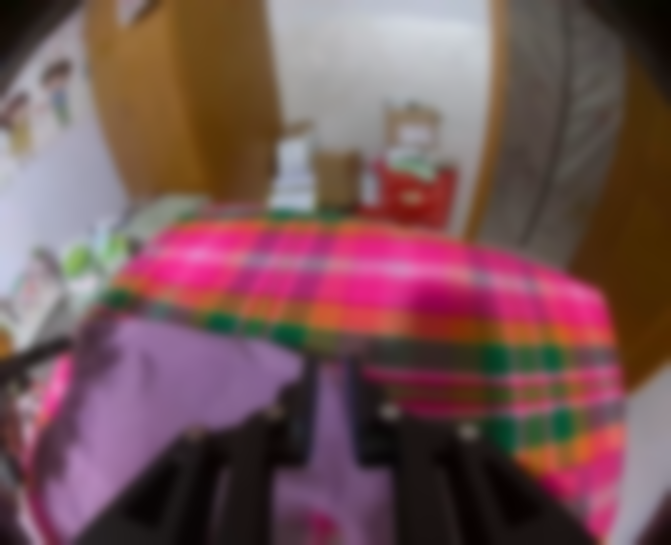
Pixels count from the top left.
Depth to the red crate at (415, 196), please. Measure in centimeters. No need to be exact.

It's 85 centimetres away.

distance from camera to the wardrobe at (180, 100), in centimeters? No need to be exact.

55 centimetres.

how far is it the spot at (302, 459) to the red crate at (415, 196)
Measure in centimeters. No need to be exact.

About 94 centimetres, straight-line.

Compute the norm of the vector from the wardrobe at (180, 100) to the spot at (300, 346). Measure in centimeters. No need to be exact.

About 89 centimetres.

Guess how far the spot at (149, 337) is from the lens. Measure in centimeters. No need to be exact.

Somewhere near 23 centimetres.

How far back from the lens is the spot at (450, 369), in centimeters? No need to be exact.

Maybe 20 centimetres.

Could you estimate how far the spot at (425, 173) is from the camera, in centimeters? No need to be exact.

About 77 centimetres from the camera.

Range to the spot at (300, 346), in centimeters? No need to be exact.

23 centimetres, roughly.

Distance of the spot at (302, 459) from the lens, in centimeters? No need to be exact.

It's about 7 centimetres away.

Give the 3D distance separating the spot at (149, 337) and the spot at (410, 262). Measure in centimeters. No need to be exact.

My estimate is 31 centimetres.

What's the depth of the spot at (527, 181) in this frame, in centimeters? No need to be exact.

The depth is 100 centimetres.

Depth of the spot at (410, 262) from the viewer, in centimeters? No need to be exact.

29 centimetres, roughly.

